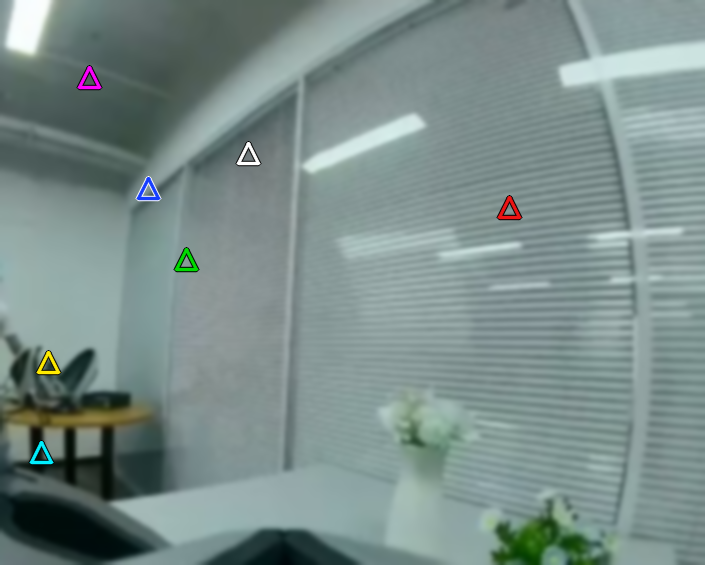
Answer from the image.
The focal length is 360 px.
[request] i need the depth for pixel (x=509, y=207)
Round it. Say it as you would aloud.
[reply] three feet
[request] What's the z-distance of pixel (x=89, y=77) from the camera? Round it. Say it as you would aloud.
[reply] eight feet
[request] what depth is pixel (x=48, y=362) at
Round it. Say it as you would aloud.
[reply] five feet
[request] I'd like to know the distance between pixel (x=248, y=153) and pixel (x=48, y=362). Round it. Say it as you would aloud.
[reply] five feet
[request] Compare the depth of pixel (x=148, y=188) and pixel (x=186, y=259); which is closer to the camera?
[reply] pixel (x=186, y=259)
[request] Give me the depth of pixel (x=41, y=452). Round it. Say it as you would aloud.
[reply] five feet
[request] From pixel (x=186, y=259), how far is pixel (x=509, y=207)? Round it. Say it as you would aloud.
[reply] six feet
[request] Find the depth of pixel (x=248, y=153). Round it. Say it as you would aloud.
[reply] six feet
